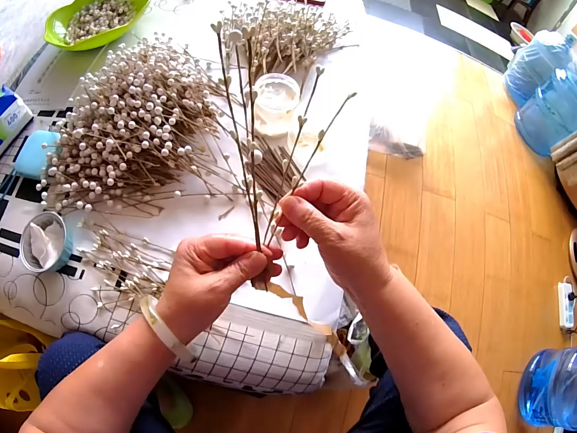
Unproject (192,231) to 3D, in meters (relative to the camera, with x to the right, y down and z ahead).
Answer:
(-0.124, 0.018, 0.411)

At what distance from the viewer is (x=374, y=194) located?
932 mm

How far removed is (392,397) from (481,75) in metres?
1.539

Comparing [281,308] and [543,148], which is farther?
[543,148]

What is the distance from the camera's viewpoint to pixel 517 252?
93.8 cm

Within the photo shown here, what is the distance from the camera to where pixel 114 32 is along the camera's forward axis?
1.678ft

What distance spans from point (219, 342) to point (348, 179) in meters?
0.287

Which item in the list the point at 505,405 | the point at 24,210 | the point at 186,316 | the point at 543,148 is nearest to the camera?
the point at 186,316

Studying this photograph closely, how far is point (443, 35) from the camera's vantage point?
1427 mm

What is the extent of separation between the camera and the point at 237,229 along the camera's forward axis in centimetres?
42.1

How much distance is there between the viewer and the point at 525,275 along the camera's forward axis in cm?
90.9

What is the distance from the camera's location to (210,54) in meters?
0.521

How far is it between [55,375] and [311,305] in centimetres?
32.5

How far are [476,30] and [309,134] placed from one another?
70.55 inches

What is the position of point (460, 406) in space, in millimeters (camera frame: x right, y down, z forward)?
(176, 184, 254)

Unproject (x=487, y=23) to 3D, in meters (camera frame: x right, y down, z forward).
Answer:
(1.332, -1.323, 1.616)

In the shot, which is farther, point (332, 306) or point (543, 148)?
point (543, 148)

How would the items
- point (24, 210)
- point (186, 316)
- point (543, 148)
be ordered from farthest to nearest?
point (543, 148)
point (24, 210)
point (186, 316)

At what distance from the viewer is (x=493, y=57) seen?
4.755 feet

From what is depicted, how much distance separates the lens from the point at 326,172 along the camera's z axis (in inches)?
18.65

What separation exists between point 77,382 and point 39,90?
555 millimetres

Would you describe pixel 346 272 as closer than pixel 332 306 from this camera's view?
Yes

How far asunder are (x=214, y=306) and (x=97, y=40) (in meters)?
0.587
